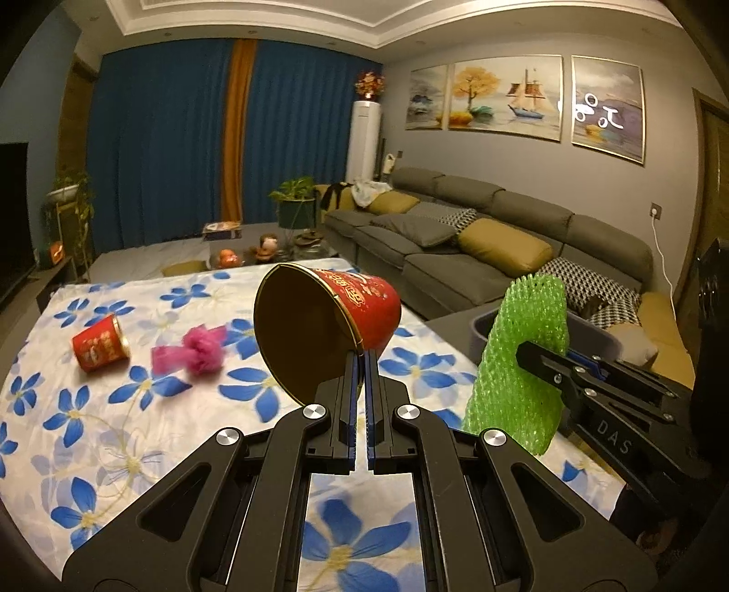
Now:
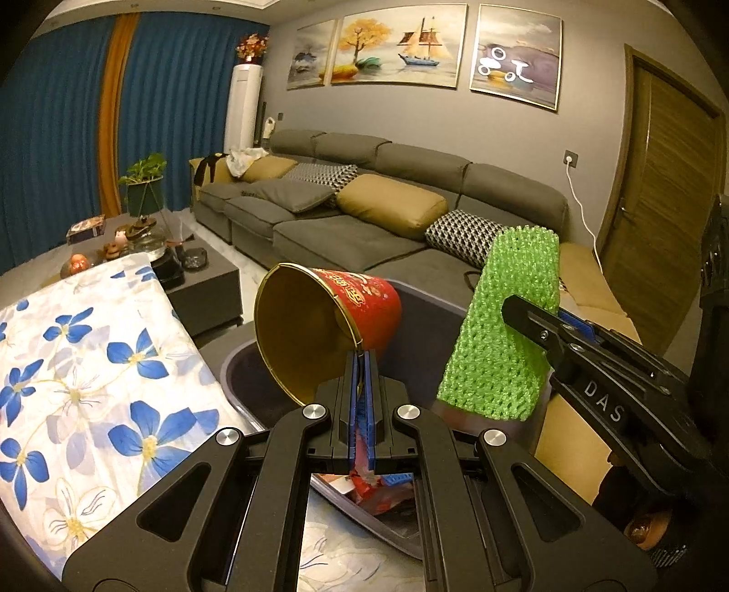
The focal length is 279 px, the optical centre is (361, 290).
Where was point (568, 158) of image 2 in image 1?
[654, 211]
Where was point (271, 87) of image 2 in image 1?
[390, 125]
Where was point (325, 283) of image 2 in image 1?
moved
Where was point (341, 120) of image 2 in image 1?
[459, 165]
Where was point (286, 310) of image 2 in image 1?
moved
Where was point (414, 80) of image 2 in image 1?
[523, 131]
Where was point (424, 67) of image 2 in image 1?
[531, 119]
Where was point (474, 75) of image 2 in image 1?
[575, 129]
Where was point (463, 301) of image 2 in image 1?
hidden
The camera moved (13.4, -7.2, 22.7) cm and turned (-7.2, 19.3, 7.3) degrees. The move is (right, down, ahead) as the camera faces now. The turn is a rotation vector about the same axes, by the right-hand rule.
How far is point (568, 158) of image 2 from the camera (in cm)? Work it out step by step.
Same point in image 1: (654, 211)
Lens distortion: too large to triangulate
Estimated depth ~ 119.9 cm
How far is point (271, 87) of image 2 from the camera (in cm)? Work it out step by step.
Same point in image 1: (390, 125)
Lens distortion: too large to triangulate
Estimated depth ~ 249.9 cm
